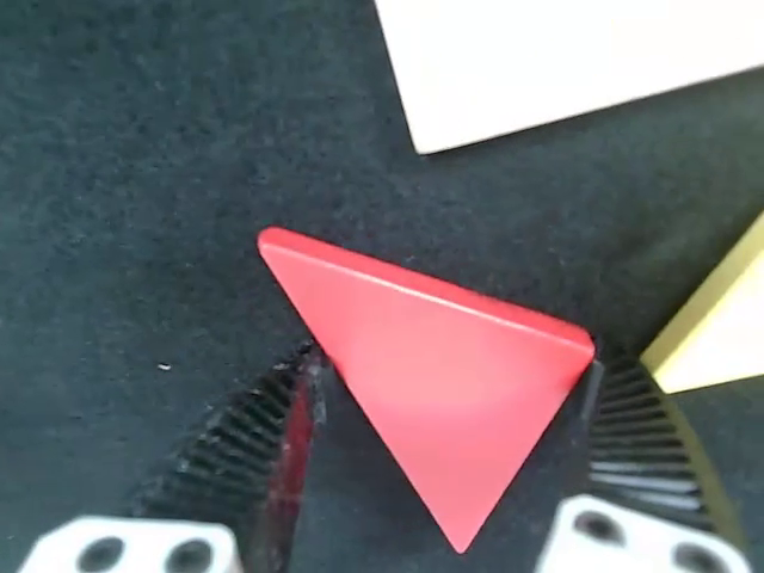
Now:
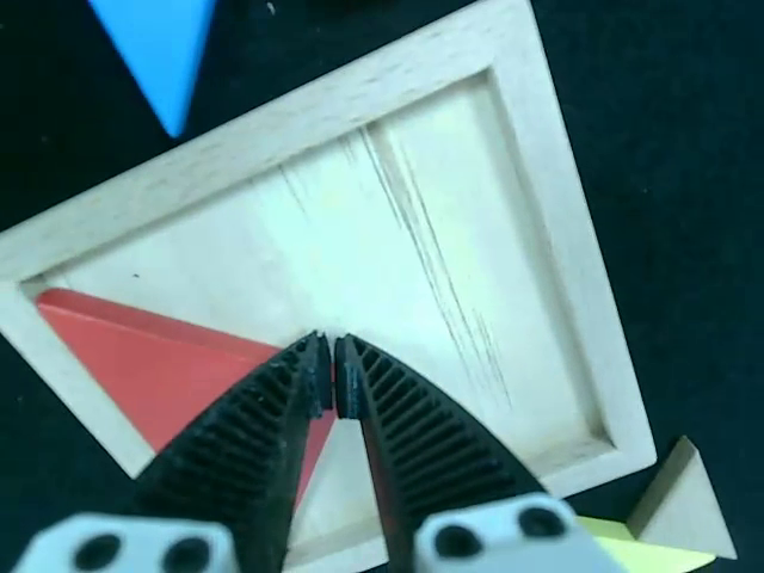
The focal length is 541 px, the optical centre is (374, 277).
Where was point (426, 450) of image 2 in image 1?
on the gripper
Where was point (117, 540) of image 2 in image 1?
on the gripper
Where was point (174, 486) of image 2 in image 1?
on the gripper
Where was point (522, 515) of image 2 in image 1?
on the gripper
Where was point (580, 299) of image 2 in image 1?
out of view
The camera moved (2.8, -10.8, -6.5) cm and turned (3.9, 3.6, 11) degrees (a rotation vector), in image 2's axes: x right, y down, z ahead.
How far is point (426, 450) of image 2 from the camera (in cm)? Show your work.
Same point in image 1: it moves with the camera, so can't triangulate
Depth by eye ≈ 9.4 cm
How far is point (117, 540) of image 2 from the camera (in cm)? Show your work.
Same point in image 1: it moves with the camera, so can't triangulate
Depth by eye ≈ 7.5 cm
